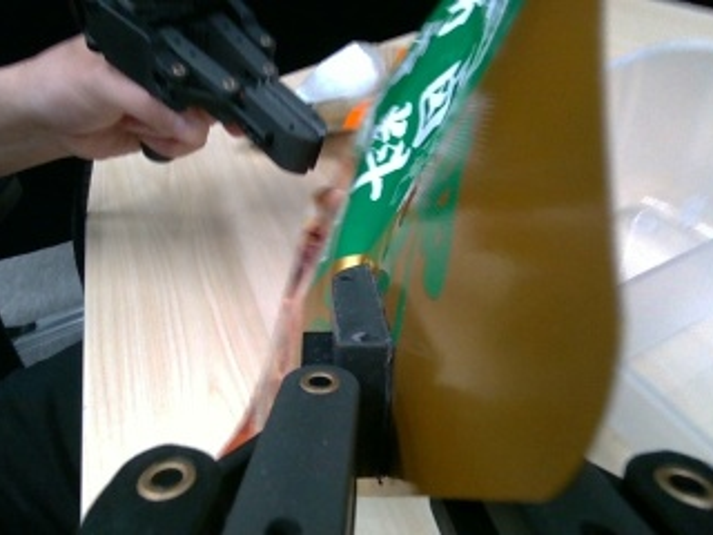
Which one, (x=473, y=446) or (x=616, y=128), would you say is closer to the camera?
(x=473, y=446)

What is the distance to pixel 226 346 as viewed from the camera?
26.8cm

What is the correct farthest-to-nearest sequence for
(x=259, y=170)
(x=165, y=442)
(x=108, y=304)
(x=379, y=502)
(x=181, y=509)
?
(x=259, y=170) > (x=108, y=304) > (x=165, y=442) > (x=379, y=502) > (x=181, y=509)

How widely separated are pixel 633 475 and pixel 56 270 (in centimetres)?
156.7

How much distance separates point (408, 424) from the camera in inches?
2.99

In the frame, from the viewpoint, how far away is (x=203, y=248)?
1.093 feet

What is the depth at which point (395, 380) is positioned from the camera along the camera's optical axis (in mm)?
80

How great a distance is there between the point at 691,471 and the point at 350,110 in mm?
355

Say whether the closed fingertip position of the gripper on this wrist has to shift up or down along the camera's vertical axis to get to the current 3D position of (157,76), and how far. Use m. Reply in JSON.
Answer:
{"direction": "up", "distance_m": 0.094}

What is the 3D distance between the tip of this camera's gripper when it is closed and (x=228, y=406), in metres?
0.156

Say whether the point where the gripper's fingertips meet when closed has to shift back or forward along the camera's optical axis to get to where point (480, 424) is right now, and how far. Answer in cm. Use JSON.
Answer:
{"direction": "back", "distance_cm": 4.9}

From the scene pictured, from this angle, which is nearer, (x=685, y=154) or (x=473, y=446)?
(x=473, y=446)

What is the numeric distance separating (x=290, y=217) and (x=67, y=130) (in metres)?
0.148

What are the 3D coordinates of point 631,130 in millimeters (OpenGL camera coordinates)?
(146, 73, -267)

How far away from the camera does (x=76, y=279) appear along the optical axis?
1312 millimetres

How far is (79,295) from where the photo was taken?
1268 millimetres

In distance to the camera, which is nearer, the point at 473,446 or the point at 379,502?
the point at 473,446

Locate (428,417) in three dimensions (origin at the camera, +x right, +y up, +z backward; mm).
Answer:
(11, -22, -72)

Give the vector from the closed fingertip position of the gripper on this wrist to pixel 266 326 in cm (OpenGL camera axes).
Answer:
(-5.3, -2.7, -16.2)

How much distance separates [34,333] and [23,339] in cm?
3.0

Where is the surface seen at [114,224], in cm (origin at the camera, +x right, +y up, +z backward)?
(-19.0, 3.4, -36.8)

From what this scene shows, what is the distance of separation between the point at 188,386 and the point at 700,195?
0.962ft

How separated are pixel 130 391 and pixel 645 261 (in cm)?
28.4

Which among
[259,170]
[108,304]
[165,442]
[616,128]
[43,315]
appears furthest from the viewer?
[43,315]

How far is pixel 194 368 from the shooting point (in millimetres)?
259

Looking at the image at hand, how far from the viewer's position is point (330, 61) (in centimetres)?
44.2

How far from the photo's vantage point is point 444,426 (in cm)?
6.9
